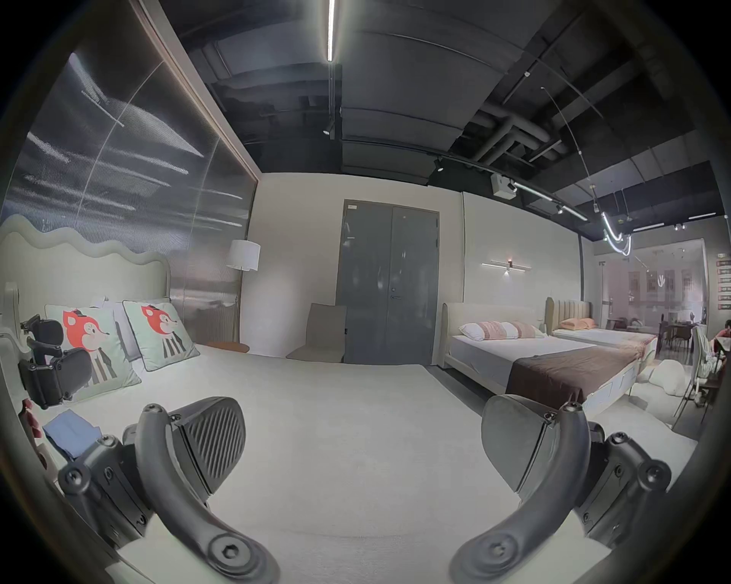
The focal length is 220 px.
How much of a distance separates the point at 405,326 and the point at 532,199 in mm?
3482

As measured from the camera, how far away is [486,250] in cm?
312.3

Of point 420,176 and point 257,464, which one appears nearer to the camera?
point 257,464

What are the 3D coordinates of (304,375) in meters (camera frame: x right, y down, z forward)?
(-0.322, 0.432, 1.052)

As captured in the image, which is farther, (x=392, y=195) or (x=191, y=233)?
(x=392, y=195)

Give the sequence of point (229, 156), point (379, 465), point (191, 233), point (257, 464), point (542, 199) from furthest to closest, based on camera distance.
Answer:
point (542, 199) > point (229, 156) > point (191, 233) > point (379, 465) > point (257, 464)

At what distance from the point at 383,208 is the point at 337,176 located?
2.809ft

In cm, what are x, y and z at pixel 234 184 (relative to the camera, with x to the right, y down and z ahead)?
(-166.0, -138.4, 219.0)

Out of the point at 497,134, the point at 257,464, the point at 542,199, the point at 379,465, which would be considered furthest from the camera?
the point at 542,199

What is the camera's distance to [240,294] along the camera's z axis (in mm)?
2715

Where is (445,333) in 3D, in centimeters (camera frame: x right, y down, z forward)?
(112.3, 56.2, 288.8)

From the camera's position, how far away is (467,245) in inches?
121.53

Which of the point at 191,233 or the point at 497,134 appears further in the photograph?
the point at 497,134

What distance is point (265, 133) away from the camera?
9.267 ft

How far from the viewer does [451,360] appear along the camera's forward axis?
264.7cm

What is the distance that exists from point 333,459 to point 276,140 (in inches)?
160.09

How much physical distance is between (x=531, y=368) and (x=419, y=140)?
2.57m

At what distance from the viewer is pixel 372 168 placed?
2806 mm

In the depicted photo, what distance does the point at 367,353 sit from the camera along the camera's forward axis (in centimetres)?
293.1

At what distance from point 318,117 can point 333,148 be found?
0.62 meters

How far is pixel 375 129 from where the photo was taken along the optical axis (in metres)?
1.97

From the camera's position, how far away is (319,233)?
2883mm

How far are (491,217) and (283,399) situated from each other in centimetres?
385.7
